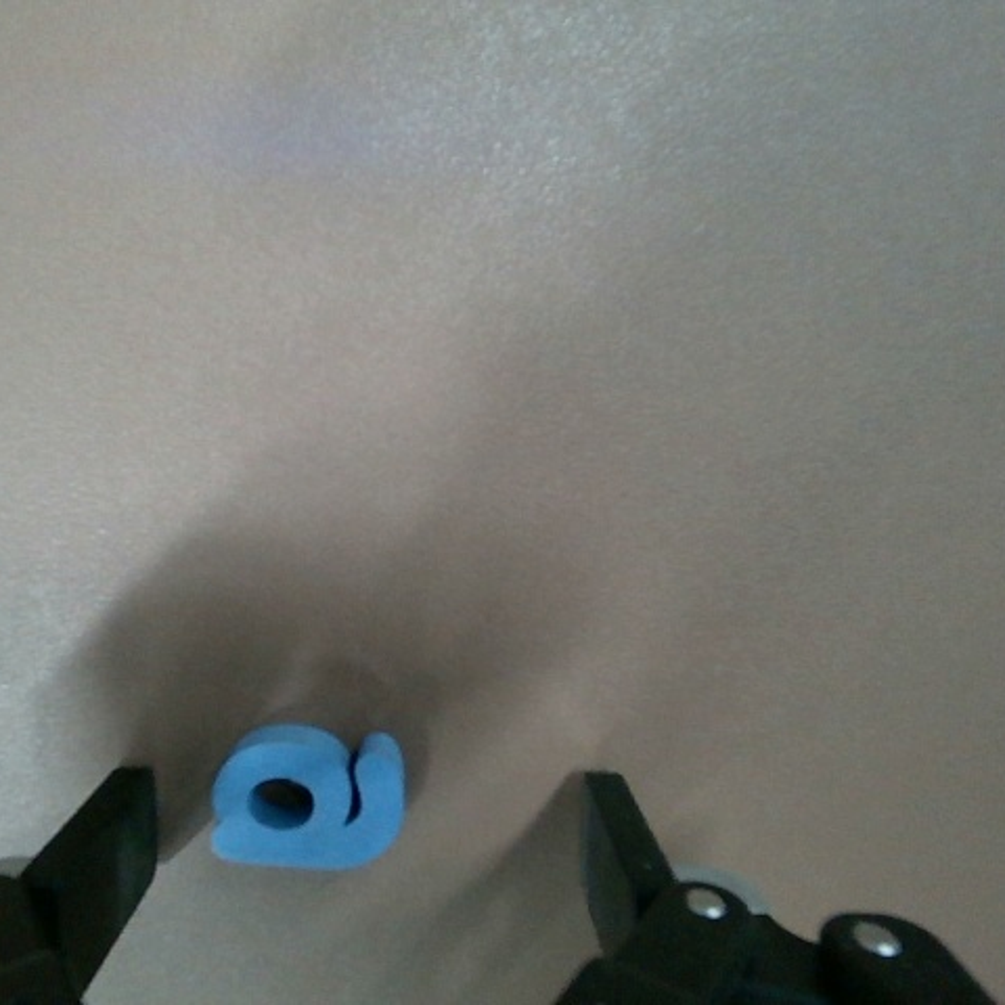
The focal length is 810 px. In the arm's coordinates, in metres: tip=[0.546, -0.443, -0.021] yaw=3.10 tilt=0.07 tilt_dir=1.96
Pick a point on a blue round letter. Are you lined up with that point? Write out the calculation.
Blue round letter: pixel (308, 796)
Going straight down, the gripper lands at: (368, 818)
Gap right in the picture ≈ -0.011 m
Gap up in the picture ≈ 0.014 m
Picture right, in the arm's axes = (cos(yaw), sin(yaw)) = (cos(3.10), sin(3.10)) = (-0.999, 0.042)
Picture up, in the arm's axes = (-sin(yaw), cos(yaw)) = (-0.042, -0.999)
Move = gap right · picture right + gap up · picture up = -0.011 · (-0.999, 0.042) + 0.014 · (-0.042, -0.999) = (0.010, -0.014) m
New position = tip + move = (0.546, -0.443) + (0.010, -0.014) = (0.556, -0.457) m
Distance to move = √(0.010² + (-0.014)²) = 0.017 m
Lined up (within 0.02 m)? 0.017 < 0.02, so yes
